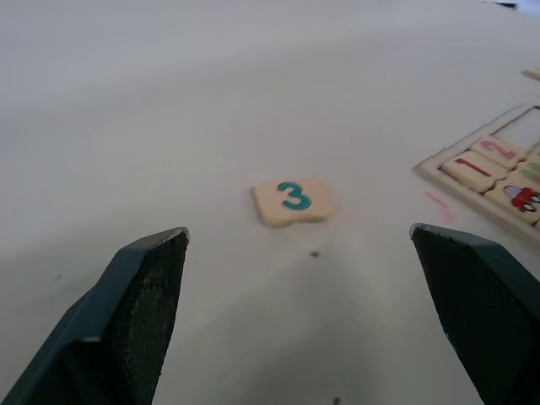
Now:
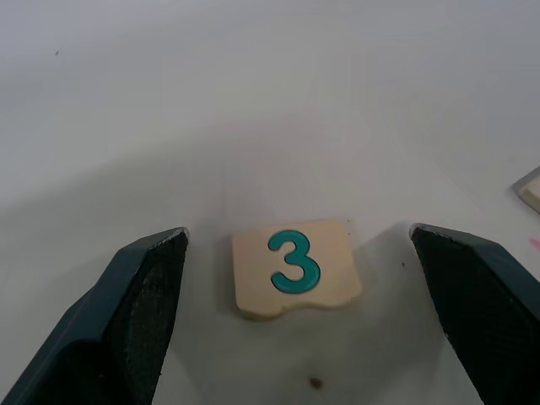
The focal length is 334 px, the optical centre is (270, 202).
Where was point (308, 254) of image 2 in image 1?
[302, 192]
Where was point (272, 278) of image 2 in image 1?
[282, 203]
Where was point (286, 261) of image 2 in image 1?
[289, 195]
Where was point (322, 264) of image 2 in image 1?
[311, 196]
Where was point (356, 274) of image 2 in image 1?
[331, 202]
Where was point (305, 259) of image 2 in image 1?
[300, 194]
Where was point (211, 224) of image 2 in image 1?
[238, 179]
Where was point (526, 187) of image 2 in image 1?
[421, 166]
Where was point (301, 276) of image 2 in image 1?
[300, 202]
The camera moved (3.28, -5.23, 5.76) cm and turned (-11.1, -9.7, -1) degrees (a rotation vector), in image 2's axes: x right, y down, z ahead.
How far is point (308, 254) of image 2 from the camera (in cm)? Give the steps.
Match in image 1: (302, 192)
Lens distortion: small
Without the rotation = (302, 192) rotated by (11.1, 9.7, 1) degrees = (363, 126)
Parallax in y = 126 - 254 = -128 px
Pixels from centre = 126 - 202 = -76 px
Depth = (focal length · move down - pixels from centre · move ahead) / parallax = (334 · (-5.23) - (-76) · 5.76) / (-128) = (-1746.82 - (-437.76)) / (-128) = -1309.06 / (-128) = 10.2 cm
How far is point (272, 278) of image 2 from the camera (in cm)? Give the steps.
Match in image 1: (282, 203)
Lens distortion: small
Without the rotation = (282, 203) rotated by (11.1, 9.7, 1) degrees = (341, 137)
Parallax in y = 137 - 278 = -141 px
Pixels from centre = 137 - 202 = -65 px
Depth = (focal length · move down - pixels from centre · move ahead) / parallax = (334 · (-5.23) - (-65) · 5.76) / (-141) = (-1746.82 - (-374.4)) / (-141) = -1372.42 / (-141) = 9.7 cm
